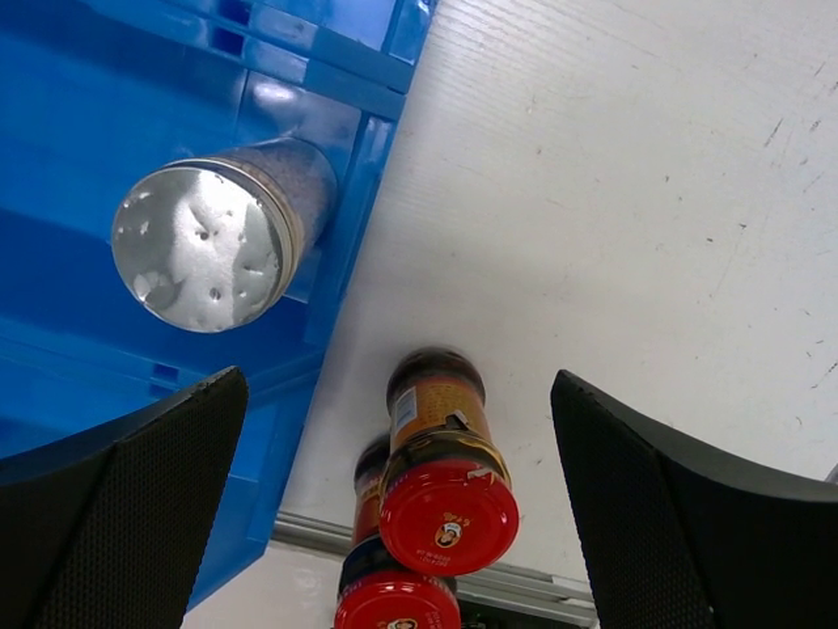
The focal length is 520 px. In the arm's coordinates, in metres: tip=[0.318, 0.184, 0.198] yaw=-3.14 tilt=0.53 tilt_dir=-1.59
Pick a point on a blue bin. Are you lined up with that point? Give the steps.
Blue bin: at (121, 88)
Where the gripper would land: (405, 244)
Error right in the image ≈ -0.158 m
Error up in the image ≈ 0.088 m
Image right, in the arm's axes = (cos(yaw), sin(yaw)) = (cos(-3.14), sin(-3.14)) = (-1.000, -0.002)
Image up, in the arm's axes = (-sin(yaw), cos(yaw)) = (0.002, -1.000)
Move = error right × image right + error up × image up = -0.158 × (-1.000, -0.002) + 0.088 × (0.002, -1.000) = (0.158, -0.088) m
Target = tip + move = (0.318, 0.184) + (0.158, -0.088) = (0.476, 0.096) m
Length of the move = √(0.158² + (-0.088)²) = 0.181 m
Lined up (within 0.02 m)? 0.181 ≥ 0.02, so no
